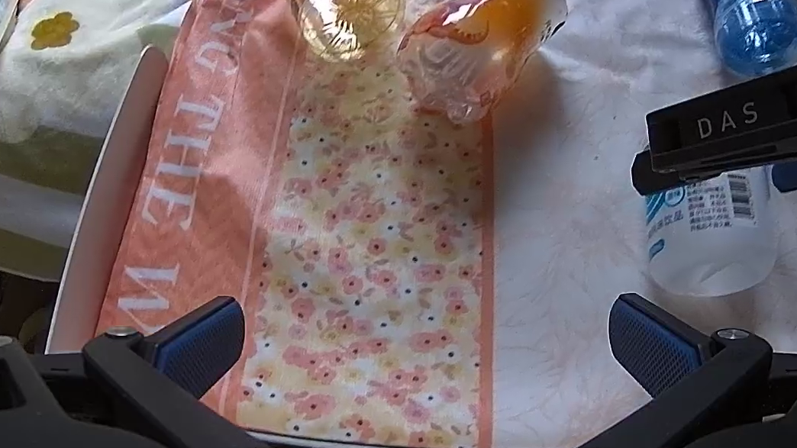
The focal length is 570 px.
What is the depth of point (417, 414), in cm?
22.5
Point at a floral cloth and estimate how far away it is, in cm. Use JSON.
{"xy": [362, 253], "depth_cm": 26.8}
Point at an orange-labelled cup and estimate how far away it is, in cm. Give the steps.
Pixel: (484, 39)
Endpoints: (439, 3), (521, 73)
Apparent size = √((521 - 439)² + (73 - 3)²) = 108 px
True size ≈ 5.3 cm
Distance = focal length × true size / apparent size = 570 × 5.3 / 108 = 28.0 cm
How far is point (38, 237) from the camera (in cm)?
54.4
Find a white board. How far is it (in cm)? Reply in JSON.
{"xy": [110, 176], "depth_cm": 25.2}
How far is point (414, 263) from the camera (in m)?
0.265
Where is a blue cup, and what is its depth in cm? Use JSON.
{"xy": [751, 1], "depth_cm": 28.8}
